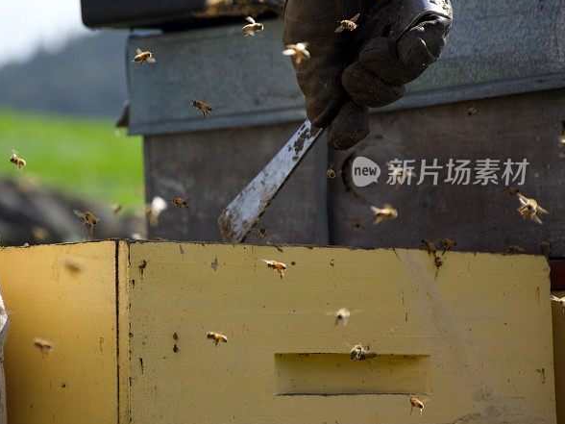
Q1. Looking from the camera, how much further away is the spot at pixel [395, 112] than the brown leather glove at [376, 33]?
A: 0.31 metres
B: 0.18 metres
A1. A

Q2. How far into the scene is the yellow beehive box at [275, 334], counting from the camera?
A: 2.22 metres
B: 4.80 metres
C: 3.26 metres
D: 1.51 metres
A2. D

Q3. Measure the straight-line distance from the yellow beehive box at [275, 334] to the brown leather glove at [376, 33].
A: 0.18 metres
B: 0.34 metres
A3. B

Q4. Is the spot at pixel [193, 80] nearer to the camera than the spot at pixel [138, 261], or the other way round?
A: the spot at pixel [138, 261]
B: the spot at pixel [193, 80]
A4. A

